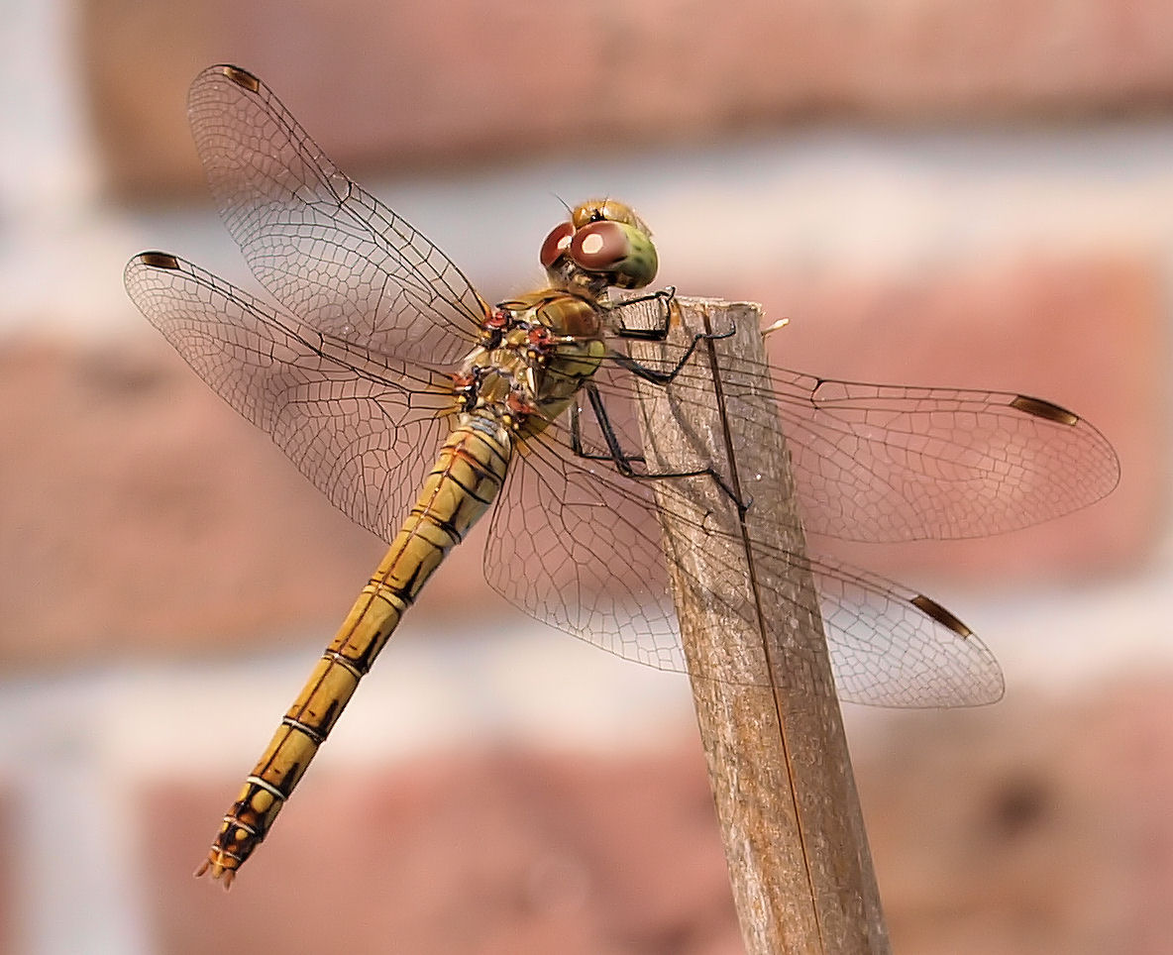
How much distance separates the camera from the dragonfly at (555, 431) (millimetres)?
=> 81 mm
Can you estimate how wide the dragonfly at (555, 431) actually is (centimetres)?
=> 5.1 cm
